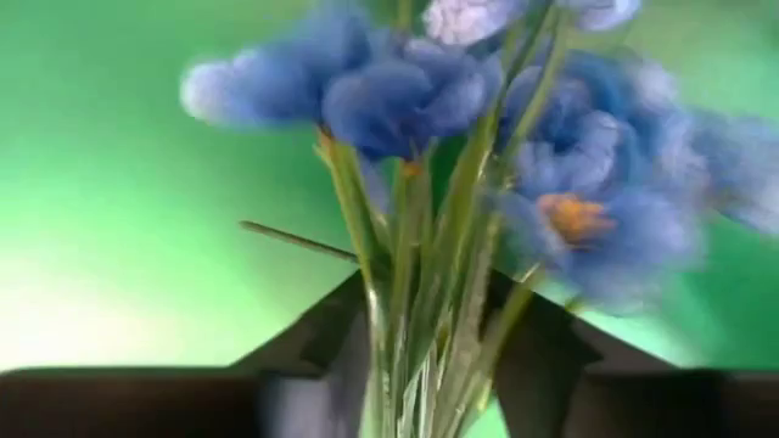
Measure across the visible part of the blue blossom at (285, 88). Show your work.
True size: about 2.0 cm
Edge pixels: (266, 44), (299, 119)
Size in the image = sqrt((299 - 266)^2 + (119 - 44)^2) = 82 px
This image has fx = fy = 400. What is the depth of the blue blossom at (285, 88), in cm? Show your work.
Distance = focal length * true size / size in the image = 400 * 2.0 / 82 = 9.8 cm
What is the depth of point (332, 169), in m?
0.104
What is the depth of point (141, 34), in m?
0.101
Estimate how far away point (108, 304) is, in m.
0.135
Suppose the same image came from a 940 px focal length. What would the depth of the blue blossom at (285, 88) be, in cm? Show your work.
Distance = focal length * true size / size in the image = 940 * 2.0 / 82 = 22.9 cm
